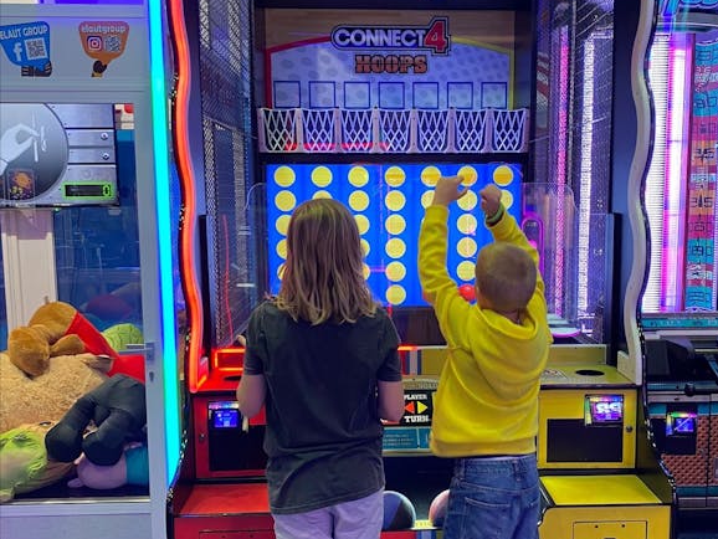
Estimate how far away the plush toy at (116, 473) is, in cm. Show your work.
Endpoints: (69, 481), (149, 473)
Real size ≈ 32.2 cm
Size in pixels = sqrt((149 - 69)^2 + (481 - 473)^2) = 80 px
Focal length ≈ 810 px
Depth = focal length * real size / size in pixels = 810 * 32.2 / 80 = 326.0 cm
